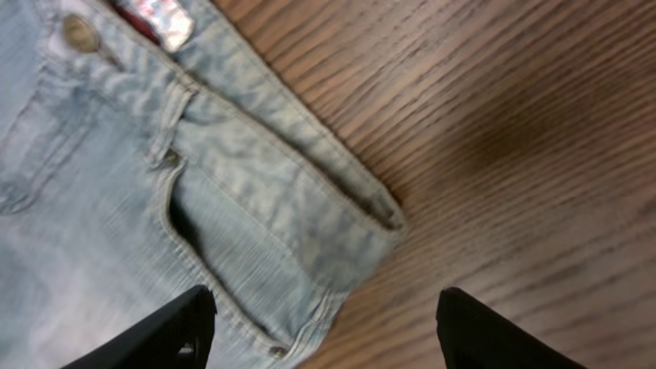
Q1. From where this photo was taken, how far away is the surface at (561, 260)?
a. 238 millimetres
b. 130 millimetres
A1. b

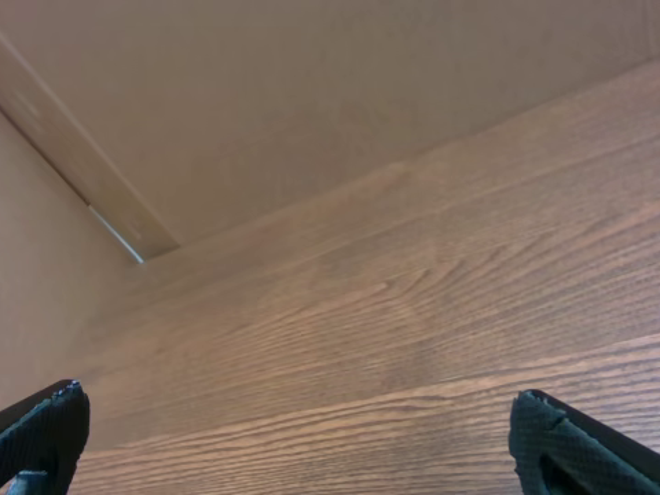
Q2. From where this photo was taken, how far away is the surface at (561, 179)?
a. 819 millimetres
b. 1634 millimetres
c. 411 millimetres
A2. c

